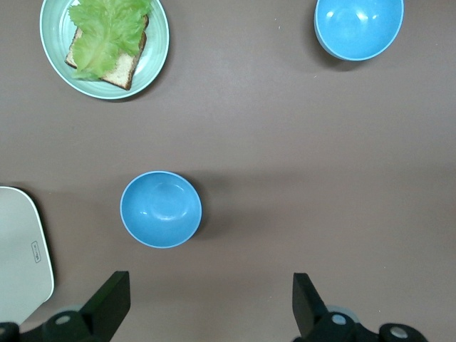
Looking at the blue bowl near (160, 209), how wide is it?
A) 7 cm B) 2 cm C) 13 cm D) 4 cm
C
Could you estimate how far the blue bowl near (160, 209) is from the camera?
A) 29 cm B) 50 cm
B
